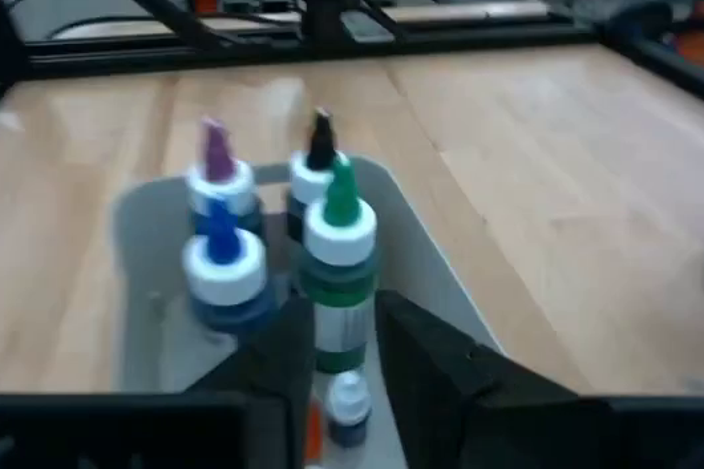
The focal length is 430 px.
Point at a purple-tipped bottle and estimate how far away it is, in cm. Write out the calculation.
Location: (219, 177)
Endpoints: (188, 183), (251, 175)
Apparent span = √((251 - 188)² + (183 - 175)²) = 64 px
Actual span ≈ 2.7 cm
Depth = focal length · actual span / apparent span = 430 · 2.7 / 64 = 18.1 cm
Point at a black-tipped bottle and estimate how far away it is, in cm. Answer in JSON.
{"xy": [319, 160], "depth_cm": 18.5}
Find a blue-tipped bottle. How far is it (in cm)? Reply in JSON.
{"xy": [225, 269], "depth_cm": 15.2}
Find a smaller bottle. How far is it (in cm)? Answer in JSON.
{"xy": [344, 403], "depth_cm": 18.0}
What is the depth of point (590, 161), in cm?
36.3
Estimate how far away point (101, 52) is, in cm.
49.3
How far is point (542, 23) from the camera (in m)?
0.561
